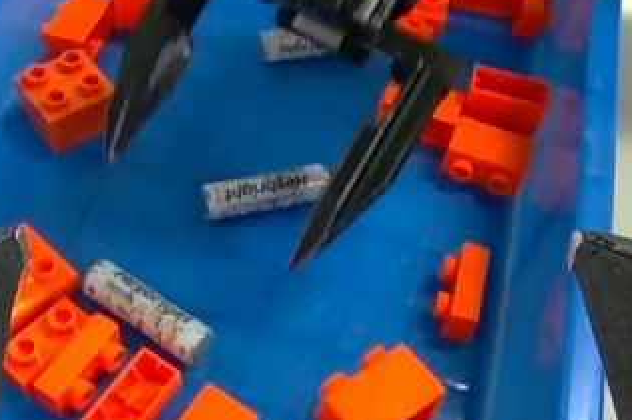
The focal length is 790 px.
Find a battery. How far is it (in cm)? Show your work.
Location: (166, 323)
Edges: (88, 270), (204, 350)
Size in pixels = √((204 - 88)² + (350 - 270)²) = 141 px
Physical size ≈ 4.7 cm
Depth = focal length × physical size / size in pixels = 790 × 4.7 / 141 = 26.3 cm
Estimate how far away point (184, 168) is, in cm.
30.3
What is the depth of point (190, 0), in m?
0.267
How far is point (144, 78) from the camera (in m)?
0.266
